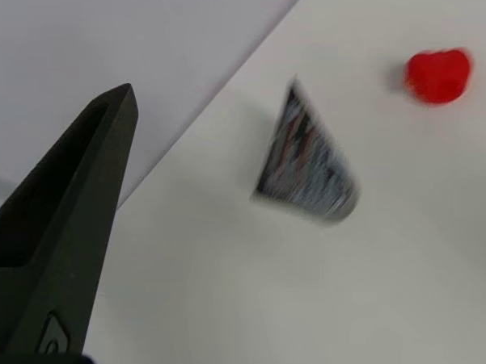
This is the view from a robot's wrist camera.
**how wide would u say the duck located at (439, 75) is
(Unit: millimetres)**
around 52 mm

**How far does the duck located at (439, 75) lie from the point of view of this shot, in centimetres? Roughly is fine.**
around 40 cm

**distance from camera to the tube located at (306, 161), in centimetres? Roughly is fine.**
around 33 cm

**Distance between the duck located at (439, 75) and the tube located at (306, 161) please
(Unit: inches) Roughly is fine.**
around 5 in

